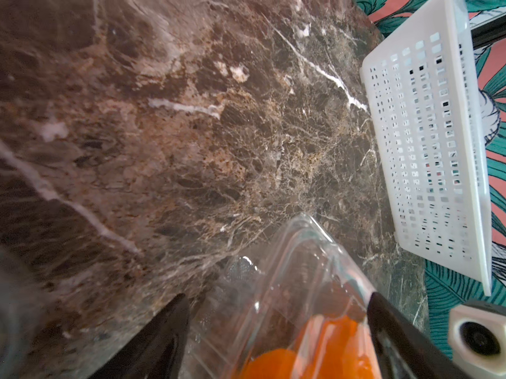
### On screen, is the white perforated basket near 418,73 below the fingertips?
no

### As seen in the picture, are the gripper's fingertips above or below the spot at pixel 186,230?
below

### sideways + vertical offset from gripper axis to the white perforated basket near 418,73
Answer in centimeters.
right by 15.5cm, then up by 8.4cm

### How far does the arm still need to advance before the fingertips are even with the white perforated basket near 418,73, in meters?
about 0.196m

